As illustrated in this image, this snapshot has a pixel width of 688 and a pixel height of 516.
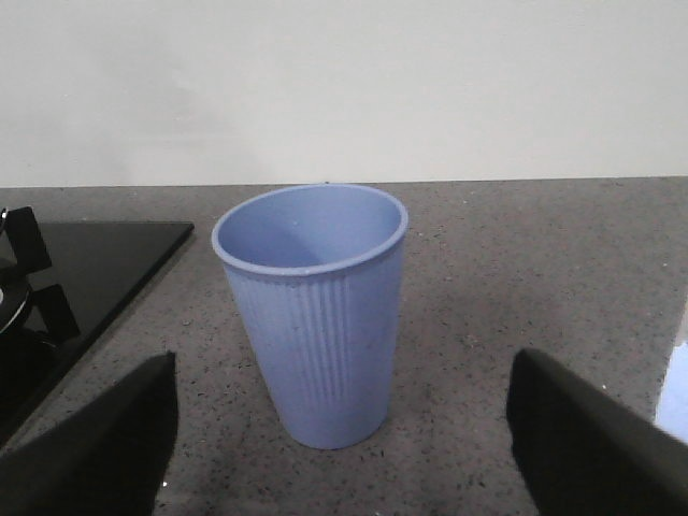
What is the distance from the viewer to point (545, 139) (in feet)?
1.609

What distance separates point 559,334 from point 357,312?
0.528 feet

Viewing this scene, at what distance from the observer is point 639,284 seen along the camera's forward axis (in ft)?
1.132

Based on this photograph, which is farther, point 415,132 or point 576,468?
point 415,132

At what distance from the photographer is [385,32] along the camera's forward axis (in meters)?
0.467

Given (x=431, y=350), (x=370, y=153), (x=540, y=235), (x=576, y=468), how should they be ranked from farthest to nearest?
1. (x=370, y=153)
2. (x=540, y=235)
3. (x=431, y=350)
4. (x=576, y=468)

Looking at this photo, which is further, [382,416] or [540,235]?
[540,235]

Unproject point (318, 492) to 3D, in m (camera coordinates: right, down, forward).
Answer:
(-0.013, 0.106, 0.229)

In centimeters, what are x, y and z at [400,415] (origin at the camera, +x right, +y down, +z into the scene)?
(2.6, 8.4, 26.3)

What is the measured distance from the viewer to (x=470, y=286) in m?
0.359

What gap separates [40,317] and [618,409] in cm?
36.8

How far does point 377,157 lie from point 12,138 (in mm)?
400

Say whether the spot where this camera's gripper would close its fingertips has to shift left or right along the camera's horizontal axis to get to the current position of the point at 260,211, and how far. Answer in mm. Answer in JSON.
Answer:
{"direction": "left", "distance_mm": 42}

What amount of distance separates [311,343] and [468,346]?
0.429ft

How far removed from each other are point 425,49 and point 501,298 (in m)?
0.244

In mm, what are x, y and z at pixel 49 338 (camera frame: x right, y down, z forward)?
(-188, 57, 335)

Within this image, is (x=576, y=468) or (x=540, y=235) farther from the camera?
(x=540, y=235)

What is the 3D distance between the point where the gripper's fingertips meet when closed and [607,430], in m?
0.053

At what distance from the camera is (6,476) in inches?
2.75

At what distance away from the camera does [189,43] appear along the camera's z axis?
0.498 meters

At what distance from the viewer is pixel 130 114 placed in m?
0.542

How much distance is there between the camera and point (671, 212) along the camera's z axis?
425 millimetres

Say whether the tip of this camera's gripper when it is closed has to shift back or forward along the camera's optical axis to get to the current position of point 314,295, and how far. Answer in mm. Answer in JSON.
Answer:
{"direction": "forward", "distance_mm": 75}

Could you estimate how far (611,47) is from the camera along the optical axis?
1.457 ft

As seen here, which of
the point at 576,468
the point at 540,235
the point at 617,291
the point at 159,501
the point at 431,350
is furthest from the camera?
the point at 540,235

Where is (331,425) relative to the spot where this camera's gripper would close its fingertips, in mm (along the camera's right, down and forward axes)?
(-8, 48, 119)

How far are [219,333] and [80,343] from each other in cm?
8.4
